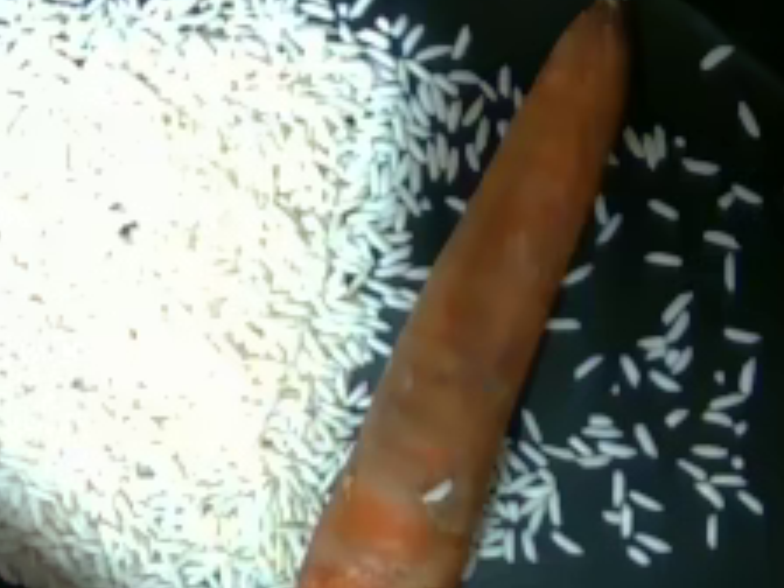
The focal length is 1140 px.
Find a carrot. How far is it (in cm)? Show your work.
Pixel: (397, 533)
Edges: (410, 316), (529, 358)
Size in pixels = √((529 − 410)² + (358 − 316)²) = 126 px
Real size ≈ 2.2 cm
Depth = focal length × real size / size in pixels = 1140 × 2.2 / 126 = 19.9 cm
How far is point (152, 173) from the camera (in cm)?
22.1
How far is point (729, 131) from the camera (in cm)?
21.1
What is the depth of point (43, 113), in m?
0.222
